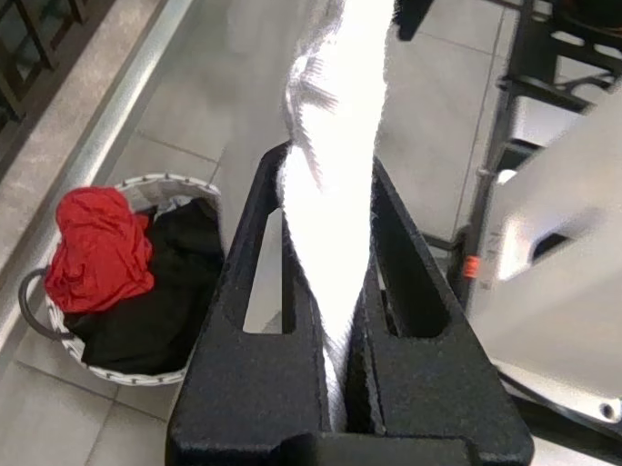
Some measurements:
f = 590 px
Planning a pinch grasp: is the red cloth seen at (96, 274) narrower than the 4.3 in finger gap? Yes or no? no
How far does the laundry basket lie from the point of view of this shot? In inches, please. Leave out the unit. 42.4
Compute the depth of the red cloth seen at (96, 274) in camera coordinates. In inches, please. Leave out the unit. 37.6
